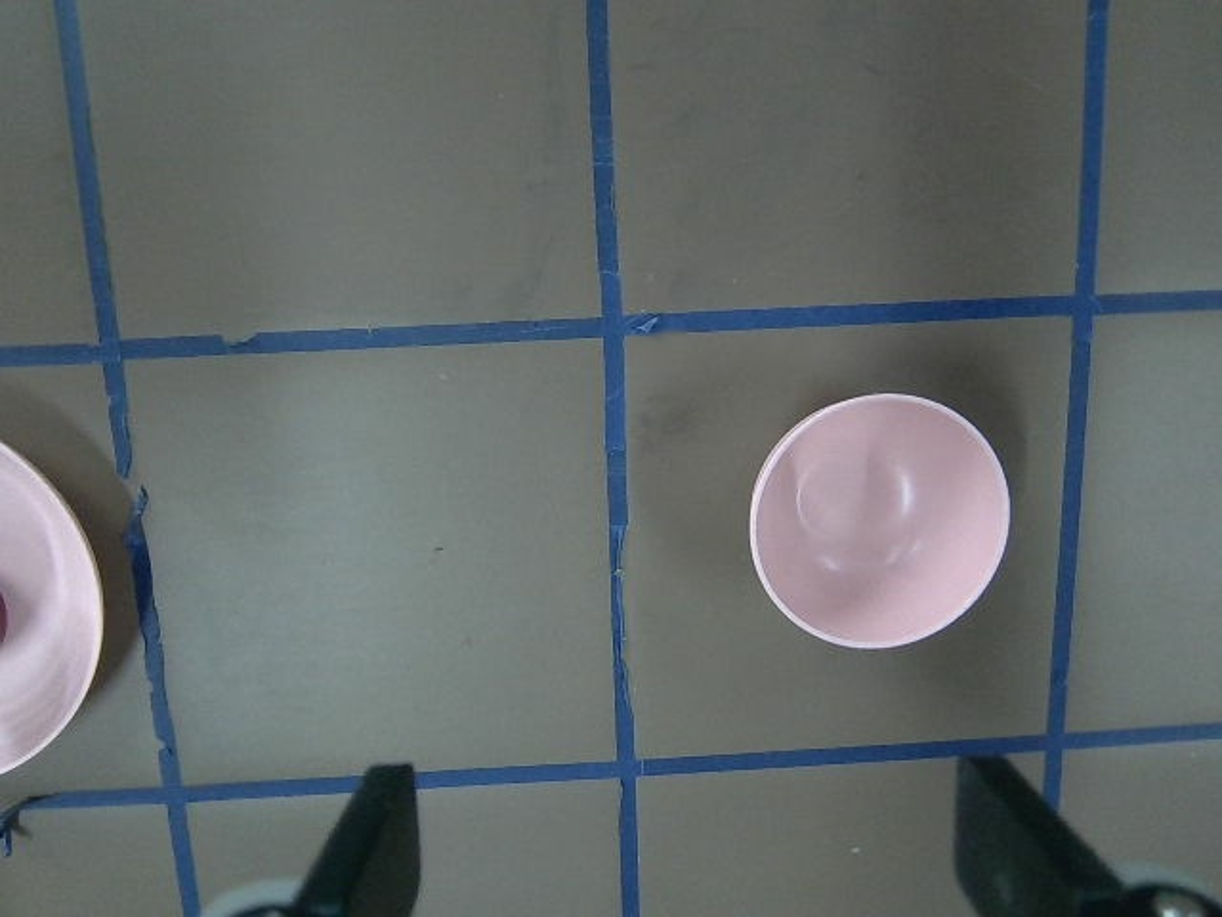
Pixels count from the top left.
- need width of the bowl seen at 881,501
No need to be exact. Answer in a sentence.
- To fit around the bowl seen at 881,501, the fingers should spread 117 mm.
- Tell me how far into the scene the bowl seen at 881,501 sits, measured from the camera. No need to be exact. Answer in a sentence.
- The bowl seen at 881,501 has a depth from the camera of 452 mm.
